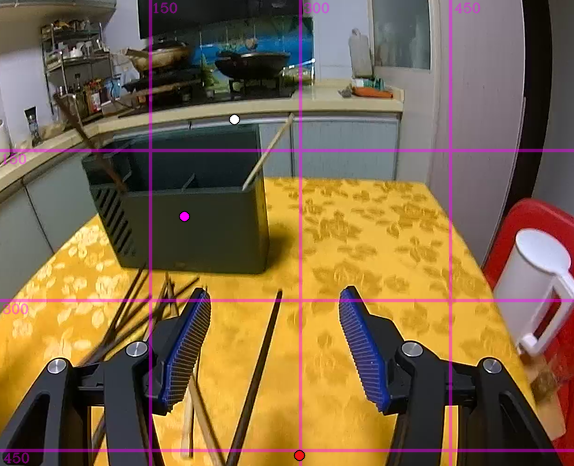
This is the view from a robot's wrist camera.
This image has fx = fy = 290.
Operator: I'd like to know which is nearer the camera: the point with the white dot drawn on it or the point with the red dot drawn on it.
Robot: The point with the red dot drawn on it
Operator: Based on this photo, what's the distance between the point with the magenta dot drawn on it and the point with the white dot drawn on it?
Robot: Approx. 74.7 cm
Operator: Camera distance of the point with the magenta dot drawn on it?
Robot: Approx. 29.8 cm
